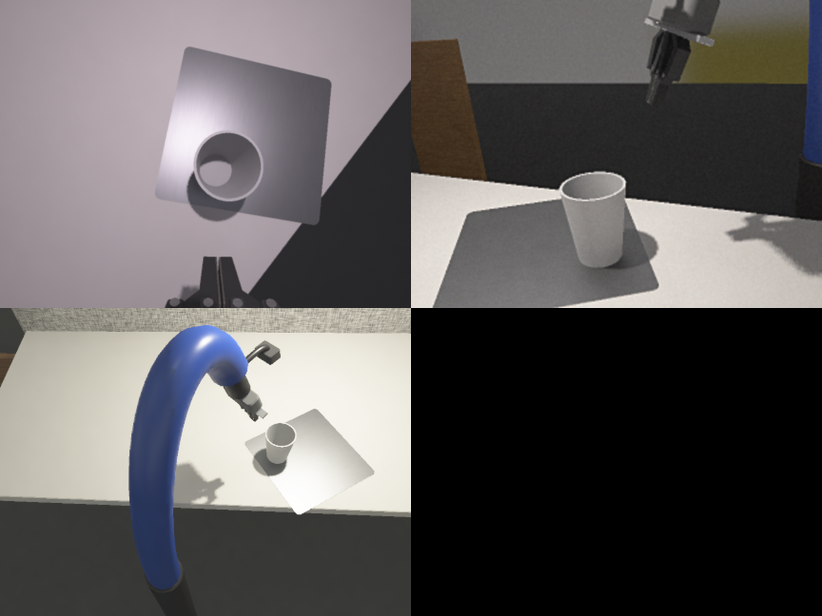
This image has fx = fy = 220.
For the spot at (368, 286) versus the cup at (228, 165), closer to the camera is the cup at (228, 165).
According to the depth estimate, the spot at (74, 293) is twenty-nine centimetres from the camera.
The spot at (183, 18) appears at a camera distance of thirty-six centimetres.
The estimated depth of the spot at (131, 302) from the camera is thirty centimetres.
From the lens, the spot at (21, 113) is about thirty-one centimetres away.
